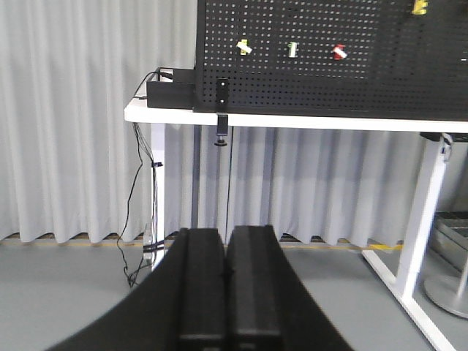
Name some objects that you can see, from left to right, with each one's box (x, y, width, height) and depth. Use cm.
1. white curtain: [0, 0, 468, 245]; 159.0 cm
2. black box: [146, 69, 49, 40]; 97.7 cm
3. black pegboard: [195, 0, 273, 121]; 96.8 cm
4. black clamp: [214, 78, 15, 68]; 95.4 cm
5. white plastic part: [288, 42, 10, 16]; 91.7 cm
6. gray round metal base: [424, 276, 44, 43]; 162.3 cm

